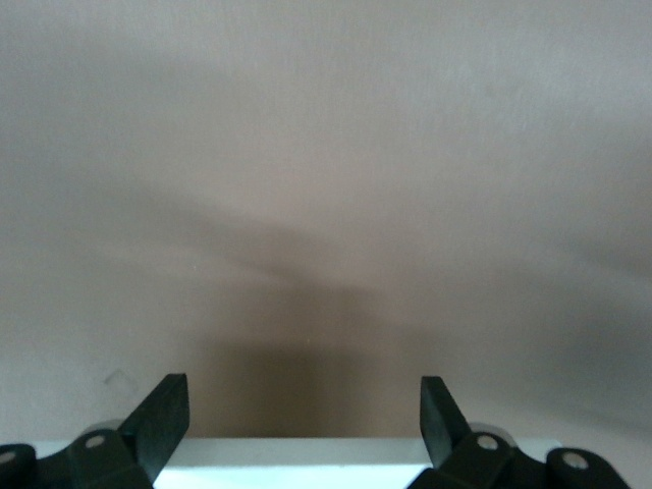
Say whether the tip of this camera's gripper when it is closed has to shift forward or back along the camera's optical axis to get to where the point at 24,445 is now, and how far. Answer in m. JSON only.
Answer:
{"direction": "back", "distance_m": 0.063}

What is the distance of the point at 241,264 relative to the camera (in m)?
0.269

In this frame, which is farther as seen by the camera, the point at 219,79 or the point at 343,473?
the point at 219,79

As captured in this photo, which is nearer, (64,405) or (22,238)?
(22,238)

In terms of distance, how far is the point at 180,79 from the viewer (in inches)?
8.92

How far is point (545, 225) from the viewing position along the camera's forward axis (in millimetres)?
259

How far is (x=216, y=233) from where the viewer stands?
26.1 cm

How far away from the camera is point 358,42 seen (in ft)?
0.720

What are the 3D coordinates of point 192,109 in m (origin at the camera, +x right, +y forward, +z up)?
(-0.081, 0.232, 0.082)

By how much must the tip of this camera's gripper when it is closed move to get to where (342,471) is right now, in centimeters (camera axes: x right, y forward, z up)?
(1.6, -1.3, -2.3)

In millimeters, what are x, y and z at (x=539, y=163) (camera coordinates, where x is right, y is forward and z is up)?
(131, 244, 53)

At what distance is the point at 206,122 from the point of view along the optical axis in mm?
235

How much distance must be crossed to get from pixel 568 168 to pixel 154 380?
1.079 feet

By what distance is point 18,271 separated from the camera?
0.888ft

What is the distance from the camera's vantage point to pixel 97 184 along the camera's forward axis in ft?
0.816

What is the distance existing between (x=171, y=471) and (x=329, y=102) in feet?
0.648

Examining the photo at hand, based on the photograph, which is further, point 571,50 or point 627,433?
point 627,433

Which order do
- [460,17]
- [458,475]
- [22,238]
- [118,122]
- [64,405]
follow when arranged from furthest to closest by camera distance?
1. [64,405]
2. [22,238]
3. [118,122]
4. [460,17]
5. [458,475]

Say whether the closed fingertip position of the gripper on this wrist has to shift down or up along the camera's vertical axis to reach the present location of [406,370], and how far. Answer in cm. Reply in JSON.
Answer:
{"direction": "down", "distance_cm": 3.1}

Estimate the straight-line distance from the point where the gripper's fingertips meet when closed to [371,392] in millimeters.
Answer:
159

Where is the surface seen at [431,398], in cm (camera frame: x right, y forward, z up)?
(3.5, 13.5, -5.2)

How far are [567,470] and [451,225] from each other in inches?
7.10

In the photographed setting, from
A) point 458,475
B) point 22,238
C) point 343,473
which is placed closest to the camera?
point 458,475

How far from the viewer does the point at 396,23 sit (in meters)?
0.216

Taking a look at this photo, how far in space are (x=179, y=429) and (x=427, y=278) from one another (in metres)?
0.184

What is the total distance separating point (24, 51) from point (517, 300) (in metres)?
0.344

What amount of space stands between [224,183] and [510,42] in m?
0.186
